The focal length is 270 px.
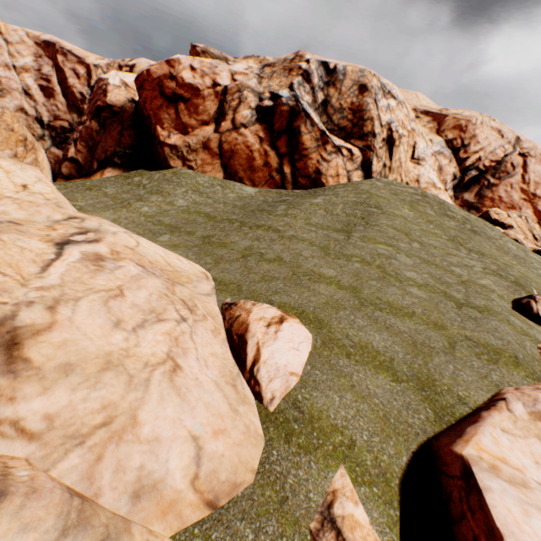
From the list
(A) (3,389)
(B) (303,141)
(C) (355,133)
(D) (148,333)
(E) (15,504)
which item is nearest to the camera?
(E) (15,504)

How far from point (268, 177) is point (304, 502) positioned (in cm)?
2707

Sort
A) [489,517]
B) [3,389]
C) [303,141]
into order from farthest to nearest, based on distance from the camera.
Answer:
1. [303,141]
2. [3,389]
3. [489,517]

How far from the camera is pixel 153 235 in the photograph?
16078mm

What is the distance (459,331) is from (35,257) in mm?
12776

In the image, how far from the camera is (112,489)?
13.4 ft

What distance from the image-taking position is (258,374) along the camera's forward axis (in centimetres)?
655

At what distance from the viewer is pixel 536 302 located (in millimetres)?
11727

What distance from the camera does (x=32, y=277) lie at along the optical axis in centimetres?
606

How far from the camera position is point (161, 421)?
4688 mm

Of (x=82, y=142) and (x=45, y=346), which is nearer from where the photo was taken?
(x=45, y=346)

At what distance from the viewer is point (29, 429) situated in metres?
4.22

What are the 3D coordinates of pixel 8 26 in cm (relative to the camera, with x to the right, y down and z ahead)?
(-4108, -3829, 4247)

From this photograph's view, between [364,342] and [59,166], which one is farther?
[59,166]

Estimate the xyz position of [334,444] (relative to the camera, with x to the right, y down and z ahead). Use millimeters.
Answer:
(1252, 3409, 5309)

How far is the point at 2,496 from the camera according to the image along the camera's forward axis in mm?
3070

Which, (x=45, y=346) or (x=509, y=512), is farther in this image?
(x=45, y=346)

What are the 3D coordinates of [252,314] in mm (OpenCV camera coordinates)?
(-564, 1377, 8391)

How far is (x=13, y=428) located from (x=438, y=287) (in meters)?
14.1

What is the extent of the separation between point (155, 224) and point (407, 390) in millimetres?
16667

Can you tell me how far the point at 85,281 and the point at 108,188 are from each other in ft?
68.0

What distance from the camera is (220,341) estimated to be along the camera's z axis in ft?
25.0

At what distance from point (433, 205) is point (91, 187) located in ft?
101
